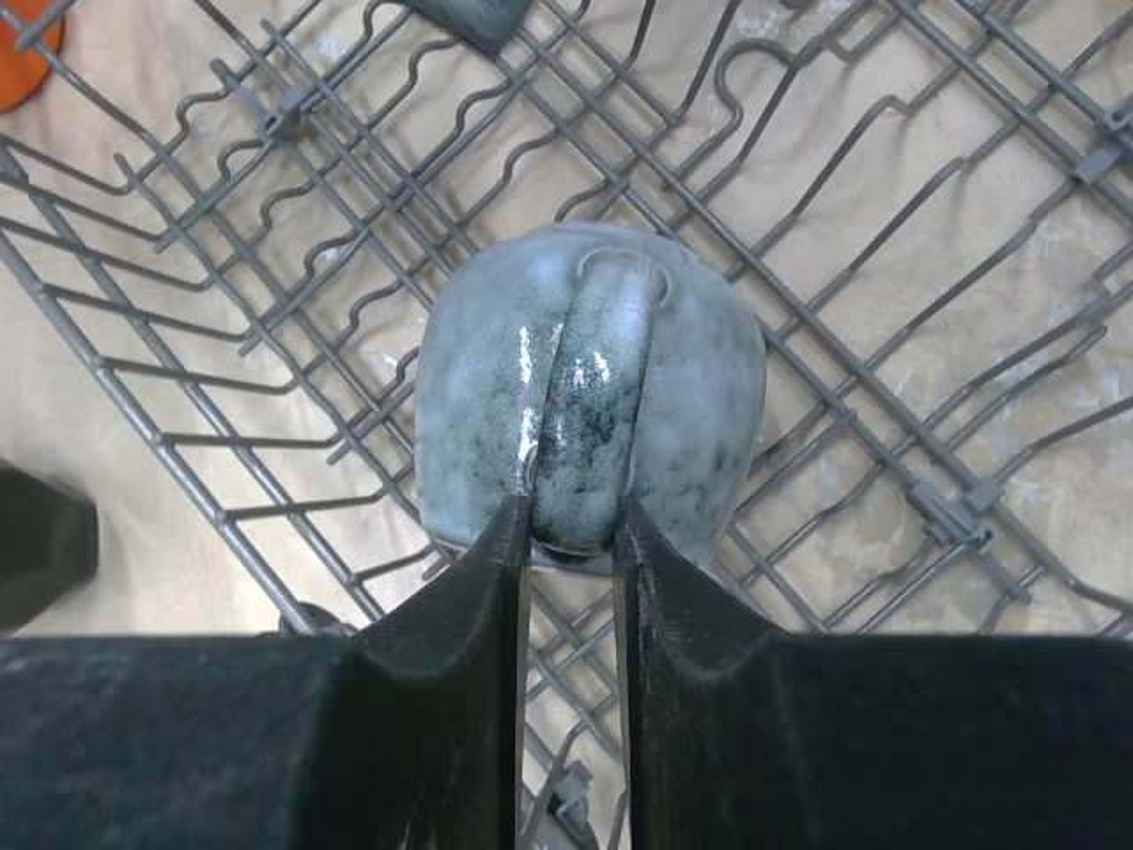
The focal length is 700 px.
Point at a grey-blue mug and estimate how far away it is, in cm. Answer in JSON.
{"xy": [592, 367], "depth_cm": 14.3}
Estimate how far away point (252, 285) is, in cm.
29.0
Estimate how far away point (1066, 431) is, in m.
0.223
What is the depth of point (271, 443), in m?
0.239
